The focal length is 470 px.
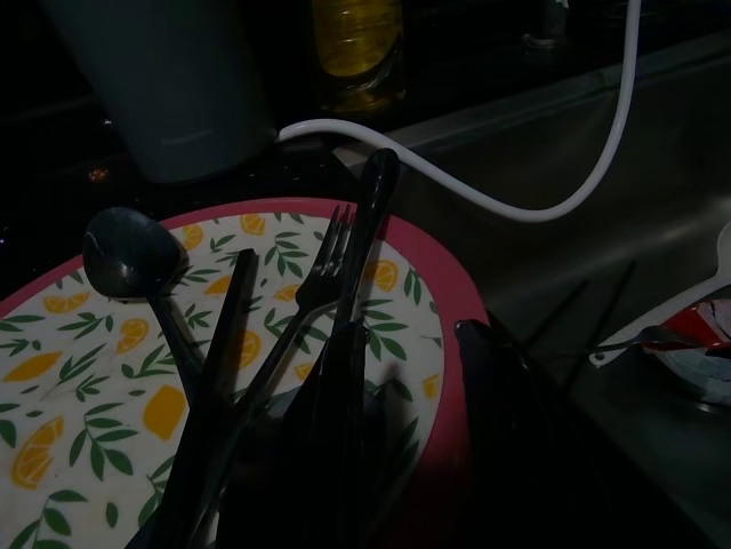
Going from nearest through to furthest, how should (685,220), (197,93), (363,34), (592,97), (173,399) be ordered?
(173,399)
(197,93)
(363,34)
(592,97)
(685,220)

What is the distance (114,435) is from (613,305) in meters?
0.461

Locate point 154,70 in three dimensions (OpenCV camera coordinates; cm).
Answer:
(-12.6, -12.1, 27.0)

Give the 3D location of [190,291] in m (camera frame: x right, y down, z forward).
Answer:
(-0.078, 0.007, 0.203)

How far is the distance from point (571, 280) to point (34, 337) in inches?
18.46

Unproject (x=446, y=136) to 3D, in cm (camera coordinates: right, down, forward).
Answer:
(6.6, -11.7, 38.5)

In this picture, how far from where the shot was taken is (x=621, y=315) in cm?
45.6

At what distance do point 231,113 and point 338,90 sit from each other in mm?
119

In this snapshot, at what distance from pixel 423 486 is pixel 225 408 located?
0.072 metres

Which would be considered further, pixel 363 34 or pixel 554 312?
pixel 554 312

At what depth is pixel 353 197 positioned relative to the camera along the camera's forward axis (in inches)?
10.74

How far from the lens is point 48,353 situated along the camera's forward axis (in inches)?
7.28

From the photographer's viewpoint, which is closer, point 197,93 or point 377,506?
point 377,506

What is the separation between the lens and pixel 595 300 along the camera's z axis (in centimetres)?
47.5

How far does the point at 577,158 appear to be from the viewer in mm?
442

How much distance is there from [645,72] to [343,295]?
1.410ft

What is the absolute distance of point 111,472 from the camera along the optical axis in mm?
137

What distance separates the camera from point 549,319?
0.461 m

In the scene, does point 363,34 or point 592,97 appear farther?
point 592,97

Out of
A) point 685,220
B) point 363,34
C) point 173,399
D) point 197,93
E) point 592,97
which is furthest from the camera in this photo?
point 685,220

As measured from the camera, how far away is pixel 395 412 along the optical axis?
0.122 m

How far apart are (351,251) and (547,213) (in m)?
0.282

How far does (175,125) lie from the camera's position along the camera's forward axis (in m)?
0.290
